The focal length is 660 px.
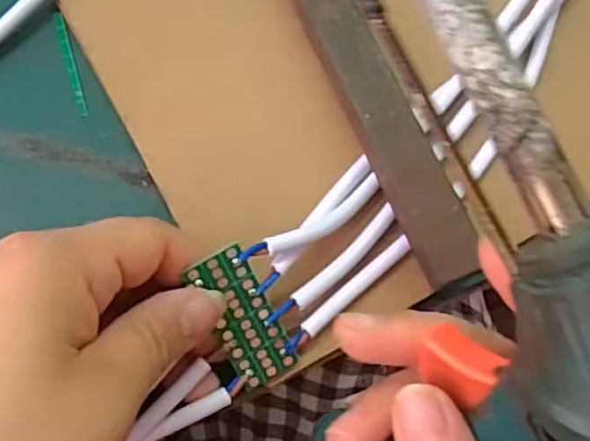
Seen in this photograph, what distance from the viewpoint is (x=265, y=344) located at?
23.1 centimetres

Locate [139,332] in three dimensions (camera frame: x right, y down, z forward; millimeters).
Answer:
(-45, 32, 191)

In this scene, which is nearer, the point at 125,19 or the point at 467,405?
the point at 467,405

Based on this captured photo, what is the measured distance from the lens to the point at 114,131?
268mm

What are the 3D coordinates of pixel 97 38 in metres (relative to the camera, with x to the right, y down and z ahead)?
(-0.082, -0.076, 0.275)

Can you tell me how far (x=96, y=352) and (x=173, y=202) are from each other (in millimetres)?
90

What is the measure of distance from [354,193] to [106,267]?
0.10m

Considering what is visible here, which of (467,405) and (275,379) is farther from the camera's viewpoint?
(275,379)

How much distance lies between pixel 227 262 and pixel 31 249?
6.5 centimetres

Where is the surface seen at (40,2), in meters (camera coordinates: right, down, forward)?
(-0.107, -0.091, 0.277)

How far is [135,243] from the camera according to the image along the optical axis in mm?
194

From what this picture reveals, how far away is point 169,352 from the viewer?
19.9cm

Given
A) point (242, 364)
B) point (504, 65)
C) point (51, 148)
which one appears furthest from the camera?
point (51, 148)

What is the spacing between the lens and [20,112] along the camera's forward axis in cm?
26.9

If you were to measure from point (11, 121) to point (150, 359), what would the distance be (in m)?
0.13

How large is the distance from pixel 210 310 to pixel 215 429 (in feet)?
0.67

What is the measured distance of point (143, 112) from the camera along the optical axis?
26.7 centimetres

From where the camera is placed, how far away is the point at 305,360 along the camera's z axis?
0.781 ft

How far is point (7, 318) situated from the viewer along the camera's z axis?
160mm

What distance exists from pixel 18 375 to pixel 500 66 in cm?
12.9

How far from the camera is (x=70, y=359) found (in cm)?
16.7

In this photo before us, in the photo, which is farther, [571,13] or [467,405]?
[571,13]

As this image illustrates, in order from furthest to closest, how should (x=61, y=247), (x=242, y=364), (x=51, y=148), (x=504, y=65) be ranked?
(x=51, y=148) > (x=242, y=364) > (x=61, y=247) > (x=504, y=65)
